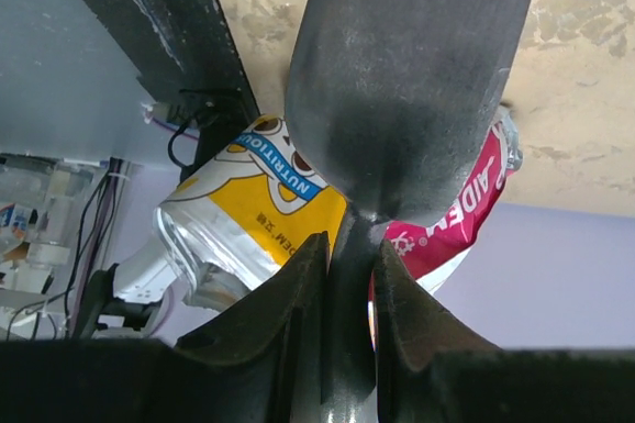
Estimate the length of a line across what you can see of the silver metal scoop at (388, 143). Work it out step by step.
Real span ~ 4.6 cm
Edge pixels: (286, 115), (471, 166)
Apparent span = sqrt((471 - 286)**2 + (166 - 115)**2) = 192 px
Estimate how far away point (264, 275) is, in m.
0.35
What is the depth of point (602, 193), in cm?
78.6
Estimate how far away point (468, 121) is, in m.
0.10
